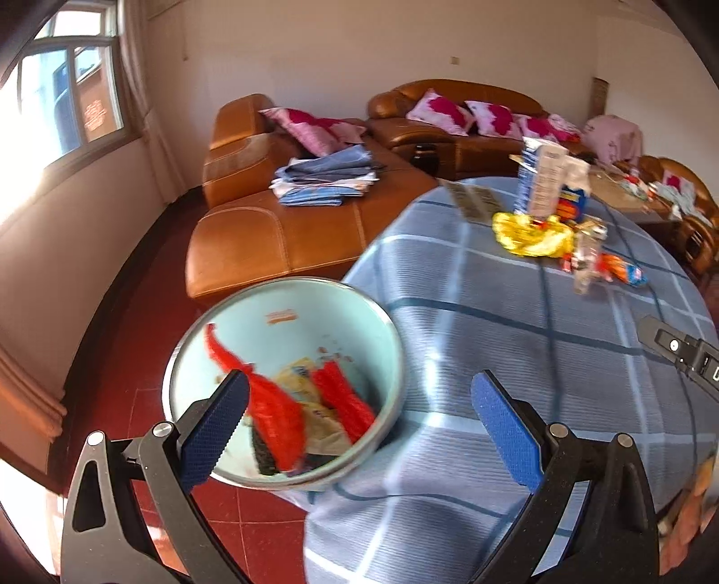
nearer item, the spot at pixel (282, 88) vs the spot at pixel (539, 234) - the spot at pixel (539, 234)
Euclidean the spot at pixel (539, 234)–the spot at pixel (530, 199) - 8.5cm
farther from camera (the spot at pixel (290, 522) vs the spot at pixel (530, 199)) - the spot at pixel (290, 522)
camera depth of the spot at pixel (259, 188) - 106.9cm
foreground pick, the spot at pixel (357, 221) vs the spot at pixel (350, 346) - the spot at pixel (350, 346)
